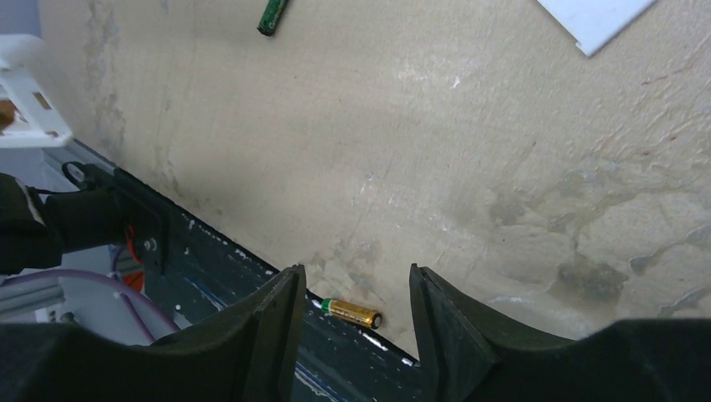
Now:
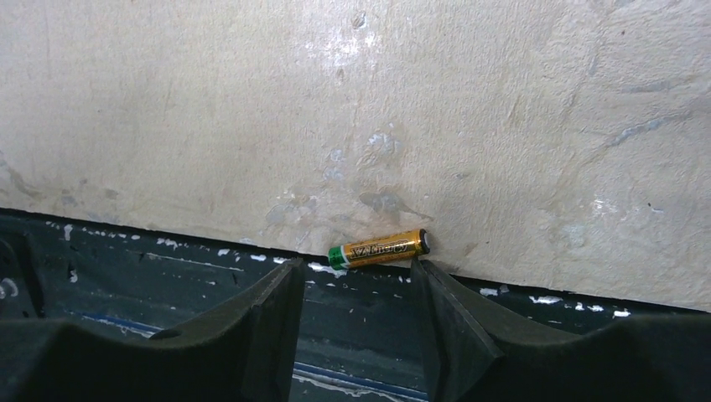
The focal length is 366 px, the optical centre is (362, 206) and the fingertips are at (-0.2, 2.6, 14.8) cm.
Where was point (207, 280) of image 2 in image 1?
[256, 285]
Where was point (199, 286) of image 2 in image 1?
[250, 286]
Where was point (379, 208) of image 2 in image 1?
[357, 284]
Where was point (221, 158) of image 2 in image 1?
[282, 219]
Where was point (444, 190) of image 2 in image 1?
[395, 289]
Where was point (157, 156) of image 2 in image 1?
[249, 203]
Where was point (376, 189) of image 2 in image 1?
[358, 272]
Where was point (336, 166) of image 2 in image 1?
[340, 249]
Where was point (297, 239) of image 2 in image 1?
[310, 282]
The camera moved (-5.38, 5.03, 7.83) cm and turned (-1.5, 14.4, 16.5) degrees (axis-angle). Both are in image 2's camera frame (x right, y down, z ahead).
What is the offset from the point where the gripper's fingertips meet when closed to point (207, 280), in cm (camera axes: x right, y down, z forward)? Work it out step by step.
Same point in image 1: (256, 285)
Lens distortion: small
With the camera's turn undone = (256, 285) rotated by (1.5, -14.4, -16.5) degrees = (178, 326)
Shift in y = 326 − 280 = 46 px
Pixels from centre = 326 − 206 = 120 px
Depth = (focal length × move down − pixels from centre × move ahead) ÷ shift = (366 × 5.03 − 120 × 7.83) ÷ 46 = (1840.98 − 939.6) ÷ 46 = 901.38 ÷ 46 = 19.6 cm
Right of the camera = (x − centre x) × depth ÷ focal length = (207 − 362) × 19.6 ÷ 366 = -8.3 cm
Down from the camera = (y − centre y) × depth ÷ focal length = (280 − 206) × 19.6 ÷ 366 = 4.0 cm
From the fingertips = (right, down, depth) − fingertips = (-8.3, 4.0, 19.6) − (-0.2, 2.6, 14.8) = (-8.1, 1.4, 4.8) cm
Between the fingers? no
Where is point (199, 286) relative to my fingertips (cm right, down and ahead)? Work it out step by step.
Same point in image 1: (250, 286)
Lens distortion: small
With the camera's turn undone = (250, 286) rotated by (1.5, -14.4, -16.5) degrees = (172, 330)
Shift in y = 330 − 286 = 44 px
Pixels from centre = 330 − 206 = 124 px
Depth = (focal length × move down − pixels from centre × move ahead) ÷ shift = (366 × 5.03 − 124 × 7.83) ÷ 44 = (1840.98 − 970.92) ÷ 44 = 870.06 ÷ 44 = 19.8 cm
Right of the camera = (x − centre x) × depth ÷ focal length = (199 − 362) × 19.8 ÷ 366 = -8.8 cm
Down from the camera = (y − centre y) × depth ÷ focal length = (286 − 206) × 19.8 ÷ 366 = 4.3 cm
From the fingertips = (right, down, depth) − fingertips = (-8.8, 4.3, 19.8) − (-0.2, 2.6, 14.8) = (-8.6, 1.7, 5.0) cm
Between the fingers? no
